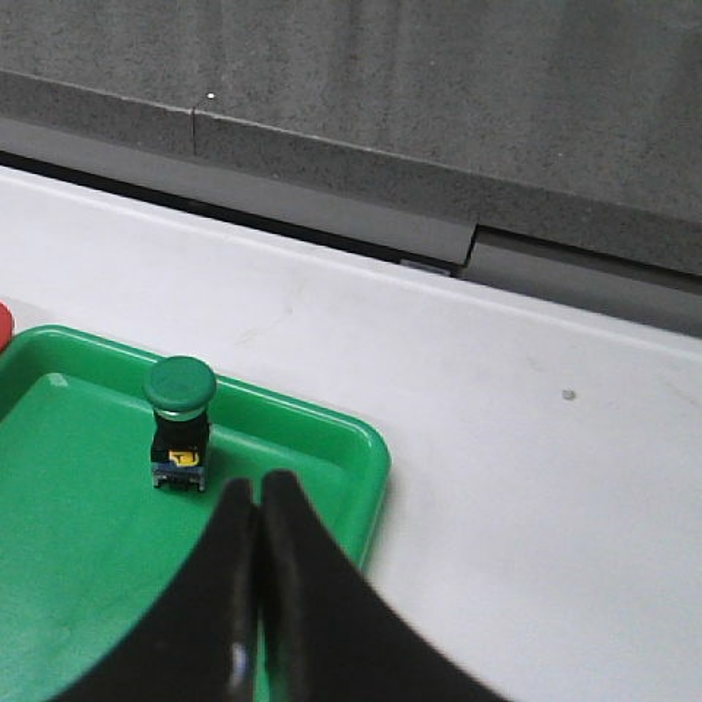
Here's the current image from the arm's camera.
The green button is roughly 3.6 centimeters across.
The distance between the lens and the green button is 37.5 centimeters.
